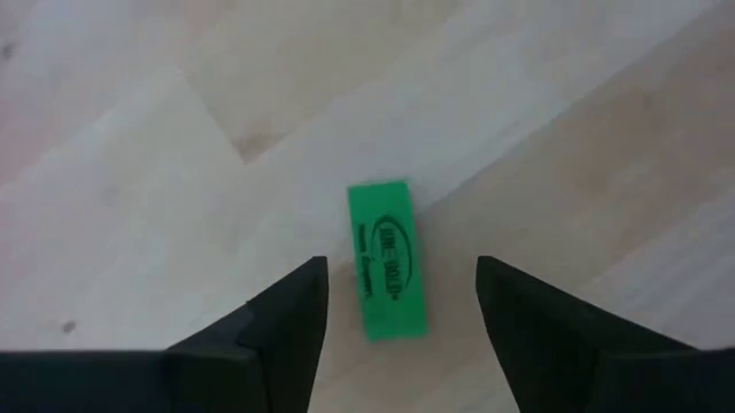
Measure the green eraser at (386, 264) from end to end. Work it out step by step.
Actual size ~ 4.7 cm
Edge pixels: (378, 183), (395, 337)
Size in pixels = sqrt((395 - 378)**2 + (337 - 183)**2) = 155 px
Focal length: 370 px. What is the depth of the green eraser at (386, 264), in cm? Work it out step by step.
Depth = focal length * actual size / size in pixels = 370 * 4.7 / 155 = 11.2 cm
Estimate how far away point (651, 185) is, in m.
0.12
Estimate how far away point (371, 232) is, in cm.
11.5
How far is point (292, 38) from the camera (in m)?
0.13
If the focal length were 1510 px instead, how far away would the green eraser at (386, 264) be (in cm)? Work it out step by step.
Depth = focal length * actual size / size in pixels = 1510 * 4.7 / 155 = 45.8 cm
